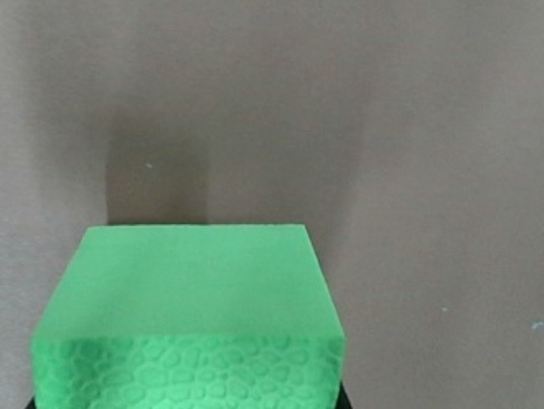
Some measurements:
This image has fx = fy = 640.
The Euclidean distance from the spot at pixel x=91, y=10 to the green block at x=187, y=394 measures 106 mm.
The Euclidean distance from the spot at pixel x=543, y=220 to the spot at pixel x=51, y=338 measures 168 mm.
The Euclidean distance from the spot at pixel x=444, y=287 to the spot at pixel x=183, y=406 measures 123 mm.
